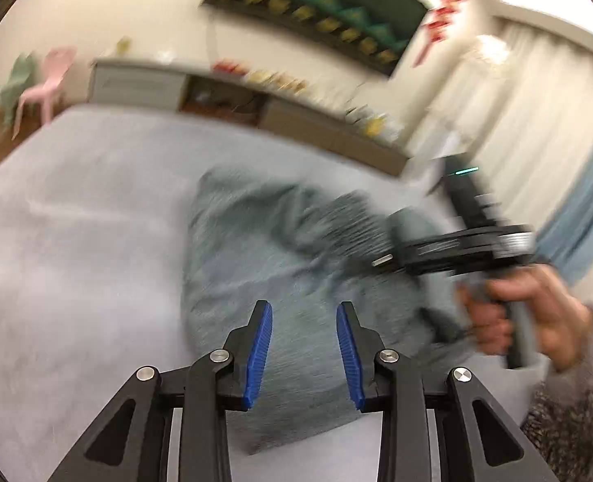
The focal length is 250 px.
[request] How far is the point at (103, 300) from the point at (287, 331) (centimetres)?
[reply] 16.6 centimetres
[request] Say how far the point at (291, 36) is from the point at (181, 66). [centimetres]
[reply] 77.1 centimetres
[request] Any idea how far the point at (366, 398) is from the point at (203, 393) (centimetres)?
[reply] 4.9 centimetres
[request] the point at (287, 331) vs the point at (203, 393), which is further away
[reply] the point at (287, 331)
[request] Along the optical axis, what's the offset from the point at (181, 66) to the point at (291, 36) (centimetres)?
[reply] 27.2 centimetres
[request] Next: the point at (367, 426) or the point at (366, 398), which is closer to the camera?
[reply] the point at (366, 398)
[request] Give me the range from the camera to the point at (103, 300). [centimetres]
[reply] 16.2 centimetres
